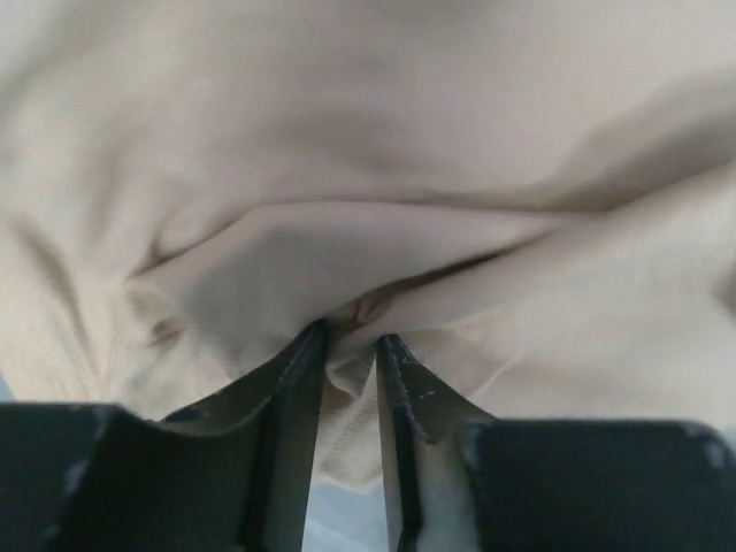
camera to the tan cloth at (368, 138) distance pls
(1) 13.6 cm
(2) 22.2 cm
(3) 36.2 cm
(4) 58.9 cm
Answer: (1) 13.6 cm
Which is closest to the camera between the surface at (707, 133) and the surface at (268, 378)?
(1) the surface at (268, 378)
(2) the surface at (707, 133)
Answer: (1) the surface at (268, 378)
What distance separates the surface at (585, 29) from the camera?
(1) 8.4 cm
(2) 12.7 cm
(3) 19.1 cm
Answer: (2) 12.7 cm
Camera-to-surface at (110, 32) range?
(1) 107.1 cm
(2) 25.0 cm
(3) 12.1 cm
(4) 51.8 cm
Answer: (3) 12.1 cm
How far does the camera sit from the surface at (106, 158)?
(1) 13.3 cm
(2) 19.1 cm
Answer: (1) 13.3 cm
